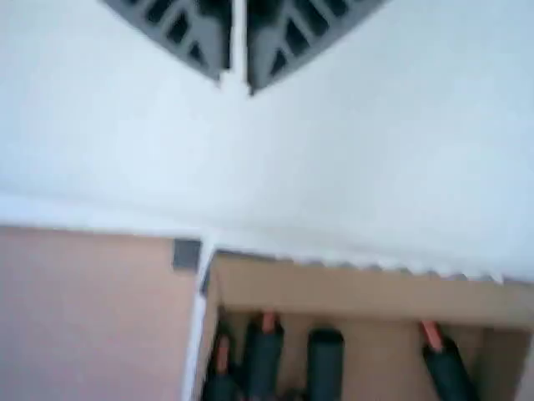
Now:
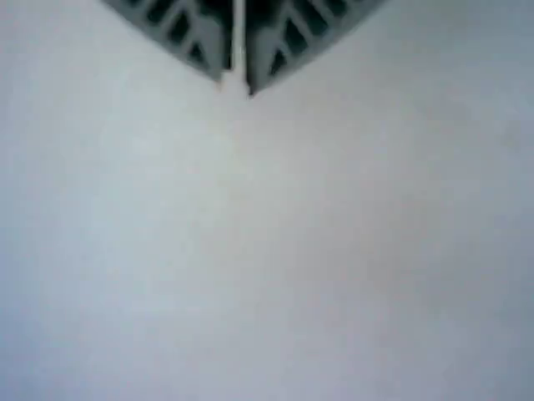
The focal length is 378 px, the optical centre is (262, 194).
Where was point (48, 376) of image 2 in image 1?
out of view
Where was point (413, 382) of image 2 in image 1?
out of view
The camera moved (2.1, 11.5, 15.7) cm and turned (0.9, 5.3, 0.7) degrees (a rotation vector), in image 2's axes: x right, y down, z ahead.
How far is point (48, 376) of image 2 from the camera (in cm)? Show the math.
Match in image 1: out of view, so can't triangulate
Estimated depth ≈ 16.7 cm
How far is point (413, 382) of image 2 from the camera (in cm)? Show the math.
Match in image 1: out of view, so can't triangulate
Estimated depth ≈ 15.4 cm
